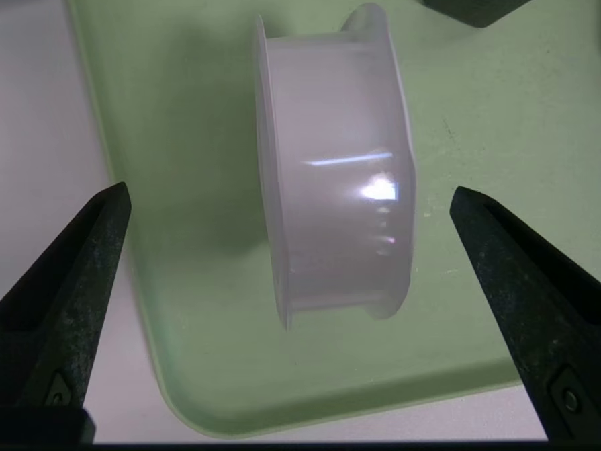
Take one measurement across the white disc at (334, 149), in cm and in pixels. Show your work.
Physical size ≈ 7.7 cm
Edges: (320, 33), (353, 306)
Apparent size = √((353 − 320)² + (306 − 33)²) = 275 px
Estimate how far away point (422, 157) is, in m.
0.21
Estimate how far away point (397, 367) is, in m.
0.21
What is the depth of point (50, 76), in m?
0.21
